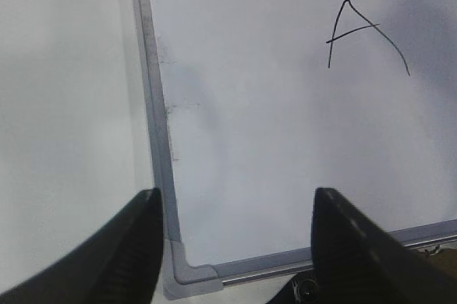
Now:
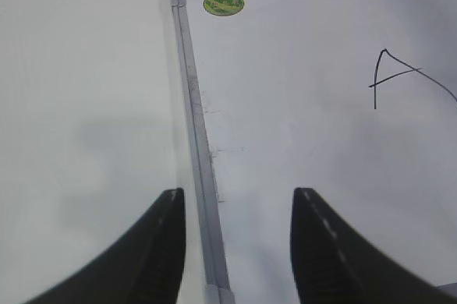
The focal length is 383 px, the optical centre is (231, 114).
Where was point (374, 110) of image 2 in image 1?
[328, 68]
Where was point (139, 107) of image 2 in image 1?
[90, 52]
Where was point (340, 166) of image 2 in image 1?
[289, 127]
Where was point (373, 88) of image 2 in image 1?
[329, 44]
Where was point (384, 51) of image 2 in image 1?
[347, 2]
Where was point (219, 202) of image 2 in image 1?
[173, 160]
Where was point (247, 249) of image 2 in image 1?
[198, 206]
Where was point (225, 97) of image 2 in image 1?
[182, 45]
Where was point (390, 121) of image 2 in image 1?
[340, 82]
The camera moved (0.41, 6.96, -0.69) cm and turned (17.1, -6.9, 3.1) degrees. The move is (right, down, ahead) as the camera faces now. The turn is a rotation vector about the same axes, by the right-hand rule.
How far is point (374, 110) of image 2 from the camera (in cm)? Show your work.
In image 1: (328, 68)
Lens distortion: small
Without the rotation = (328, 68) rotated by (-17.1, 6.9, -3.1) degrees = (380, 177)
Disparity in y = 177 - 110 = 67 px
Pixels from centre = 177 - 114 = 63 px
Depth = (focal length * move down - pixels from centre * move ahead) / disparity = (383 * 6.96 - 63 * (-0.69)) / 67 = (2665.68 - (-43.47)) / 67 = 2709.15 / 67 = 40.4 cm
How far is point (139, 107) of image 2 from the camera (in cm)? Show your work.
In image 1: (90, 52)
Lens distortion: small
Without the rotation = (90, 52) rotated by (-17.1, 6.9, -3.1) degrees = (141, 174)
Disparity in y = 174 - 107 = 67 px
Pixels from centre = 174 - 114 = 60 px
Depth = (focal length * move down - pixels from centre * move ahead) / disparity = (383 * 6.96 - 60 * (-0.69)) / 67 = (2665.68 - (-41.4)) / 67 = 2707.08 / 67 = 40.4 cm
